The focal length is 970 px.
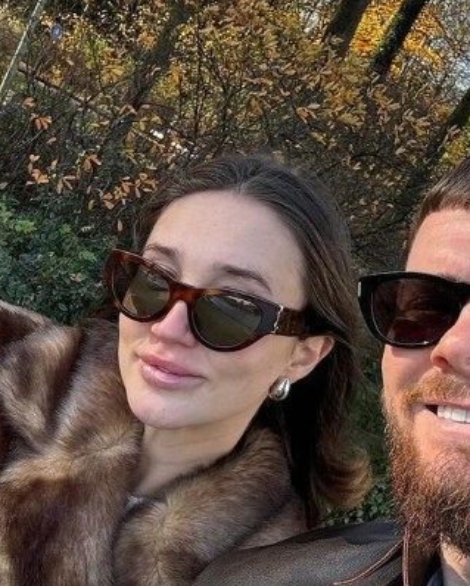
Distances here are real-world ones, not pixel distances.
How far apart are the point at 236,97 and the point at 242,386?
18.9ft

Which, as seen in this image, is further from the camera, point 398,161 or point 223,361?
point 398,161

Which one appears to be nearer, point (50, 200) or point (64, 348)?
point (64, 348)

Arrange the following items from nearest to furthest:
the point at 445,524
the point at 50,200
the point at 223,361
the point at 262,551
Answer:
the point at 445,524
the point at 262,551
the point at 223,361
the point at 50,200

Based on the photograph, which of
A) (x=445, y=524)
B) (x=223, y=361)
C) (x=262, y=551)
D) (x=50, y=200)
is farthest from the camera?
(x=50, y=200)

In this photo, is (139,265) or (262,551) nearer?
(262,551)

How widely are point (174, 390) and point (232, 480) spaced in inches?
9.0

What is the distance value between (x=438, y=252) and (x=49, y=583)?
99cm

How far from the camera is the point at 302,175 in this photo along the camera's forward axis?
250 centimetres

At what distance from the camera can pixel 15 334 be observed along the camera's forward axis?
7.44ft

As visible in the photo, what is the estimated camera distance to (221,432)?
2168mm

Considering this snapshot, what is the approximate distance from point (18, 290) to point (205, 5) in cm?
286

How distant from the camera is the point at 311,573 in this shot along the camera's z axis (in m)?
1.61

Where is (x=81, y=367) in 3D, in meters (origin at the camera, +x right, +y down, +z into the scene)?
(-0.36, 0.17, 2.25)

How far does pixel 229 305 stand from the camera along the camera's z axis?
2119 mm

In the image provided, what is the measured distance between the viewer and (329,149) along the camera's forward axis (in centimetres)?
788

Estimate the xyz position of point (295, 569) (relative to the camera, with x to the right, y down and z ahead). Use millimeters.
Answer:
(104, 468, 1631)

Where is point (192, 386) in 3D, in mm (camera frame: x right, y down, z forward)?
(-92, 203, 2102)

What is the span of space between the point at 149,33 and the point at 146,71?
1.25 feet

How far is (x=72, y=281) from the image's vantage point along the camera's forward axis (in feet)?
21.6

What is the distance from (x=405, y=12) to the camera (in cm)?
1502

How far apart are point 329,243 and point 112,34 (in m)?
6.08

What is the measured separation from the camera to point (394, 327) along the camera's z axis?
1.53 metres
